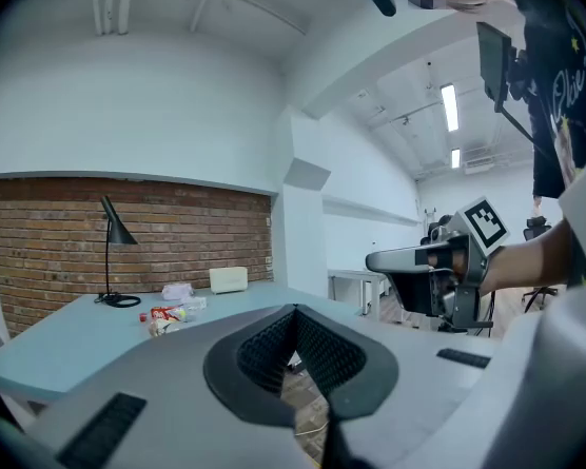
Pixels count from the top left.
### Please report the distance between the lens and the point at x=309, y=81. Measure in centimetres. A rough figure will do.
Maybe 102 cm.

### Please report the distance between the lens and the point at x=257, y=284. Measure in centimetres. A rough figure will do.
Maybe 105 cm.

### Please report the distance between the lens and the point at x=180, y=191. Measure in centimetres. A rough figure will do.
Maybe 86 cm.

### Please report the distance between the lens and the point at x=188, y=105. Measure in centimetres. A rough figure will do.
Maybe 75 cm.

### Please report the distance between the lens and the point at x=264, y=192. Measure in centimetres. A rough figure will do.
Maybe 113 cm.

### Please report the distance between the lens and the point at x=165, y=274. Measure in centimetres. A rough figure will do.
Maybe 78 cm.

